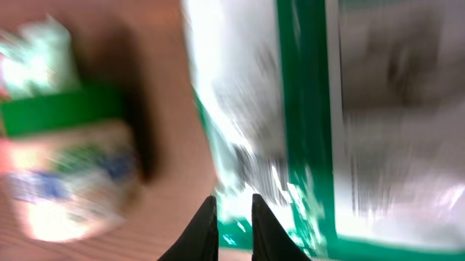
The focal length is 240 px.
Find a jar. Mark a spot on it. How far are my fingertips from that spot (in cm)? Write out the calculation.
Where the fingertips would meet: at (229, 215), depth ~ 9.5 cm
Jar: at (75, 184), depth ~ 12.3 cm
Ahead = object depth - fingertip depth = 12.3 - 9.5 = 2.8 cm
Right of the fingertips ~ -8.1 cm
Down from the fingertips ~ -0.6 cm
Total distance = sqrt(ahead**2 + right**2 + down**2) = sqrt(2.8**2 + (-8.1)**2 + (-0.6)**2) = 8.6 cm
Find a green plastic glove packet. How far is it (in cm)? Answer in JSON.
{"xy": [328, 79], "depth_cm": 10.7}
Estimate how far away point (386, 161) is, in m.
0.11
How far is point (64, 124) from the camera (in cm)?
12.1
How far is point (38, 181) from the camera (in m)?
0.12
